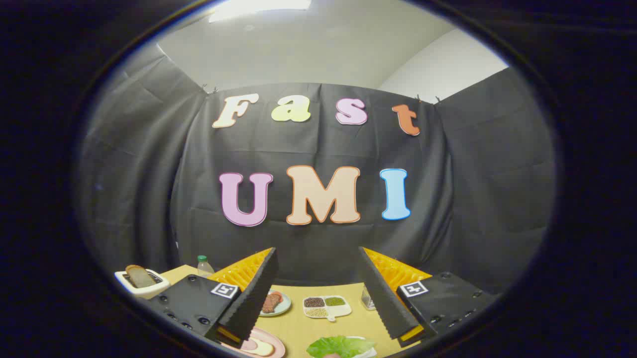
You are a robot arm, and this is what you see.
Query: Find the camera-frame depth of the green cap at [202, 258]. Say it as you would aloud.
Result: three hundred sixty-two millimetres
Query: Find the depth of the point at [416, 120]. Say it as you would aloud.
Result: one thousand three millimetres
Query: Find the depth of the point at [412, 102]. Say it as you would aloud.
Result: one thousand sixty-five millimetres
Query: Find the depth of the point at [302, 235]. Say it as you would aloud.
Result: seven hundred seventy-five millimetres
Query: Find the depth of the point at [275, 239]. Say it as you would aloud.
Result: seven hundred sixty millimetres
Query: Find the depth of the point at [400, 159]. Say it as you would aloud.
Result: nine hundred one millimetres
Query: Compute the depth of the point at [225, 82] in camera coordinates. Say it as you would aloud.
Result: one thousand five hundred eighty millimetres
